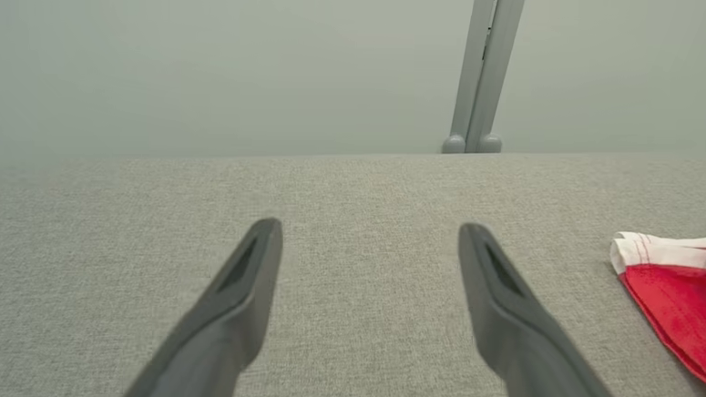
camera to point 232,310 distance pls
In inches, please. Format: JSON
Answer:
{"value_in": 3.0}
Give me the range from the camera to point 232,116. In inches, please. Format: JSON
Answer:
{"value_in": 26.3}
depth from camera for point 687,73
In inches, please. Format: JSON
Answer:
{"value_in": 27.9}
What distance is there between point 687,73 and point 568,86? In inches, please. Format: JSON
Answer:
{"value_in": 8.0}
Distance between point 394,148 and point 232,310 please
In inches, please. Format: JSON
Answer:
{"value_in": 26.3}
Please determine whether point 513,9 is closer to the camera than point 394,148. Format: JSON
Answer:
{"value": true}
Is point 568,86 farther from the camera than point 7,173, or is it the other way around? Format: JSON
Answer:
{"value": "point 568,86"}
